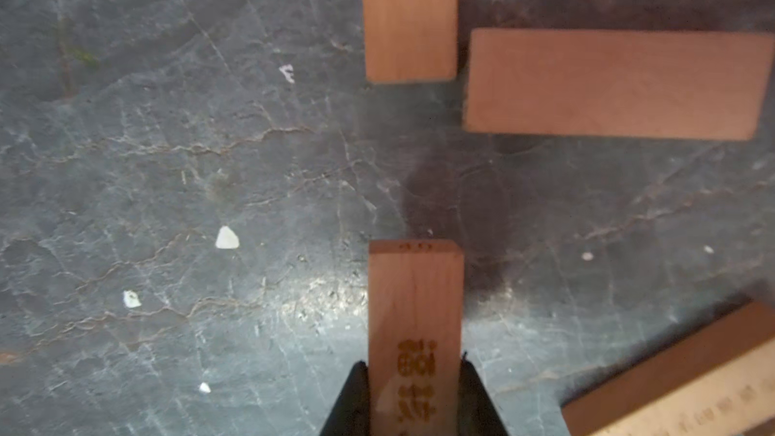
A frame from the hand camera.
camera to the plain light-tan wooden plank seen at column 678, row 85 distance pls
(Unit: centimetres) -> Approximately 8.5 cm
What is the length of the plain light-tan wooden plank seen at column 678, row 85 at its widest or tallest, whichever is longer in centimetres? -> Approximately 7.6 cm
